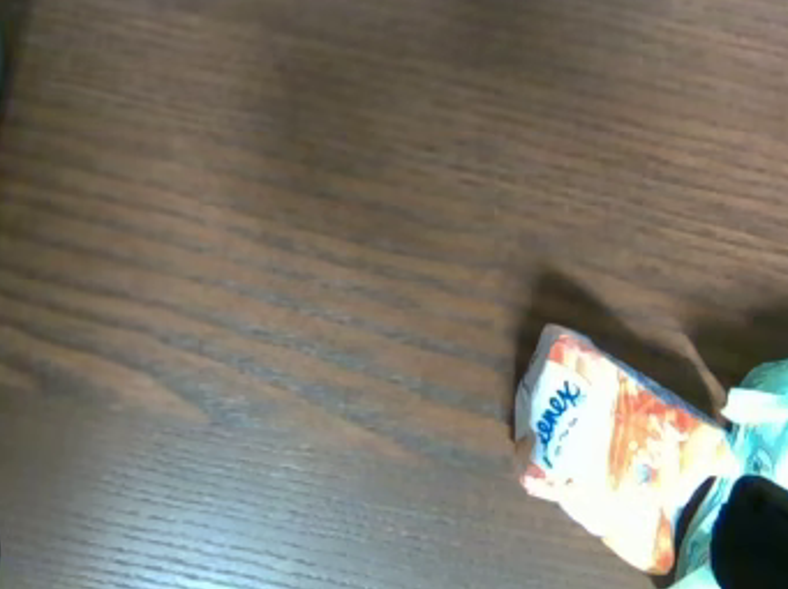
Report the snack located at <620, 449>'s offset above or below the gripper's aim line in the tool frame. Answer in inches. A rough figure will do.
3 down

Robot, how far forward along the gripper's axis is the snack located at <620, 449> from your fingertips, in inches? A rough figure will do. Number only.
4

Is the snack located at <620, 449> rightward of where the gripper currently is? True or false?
True.

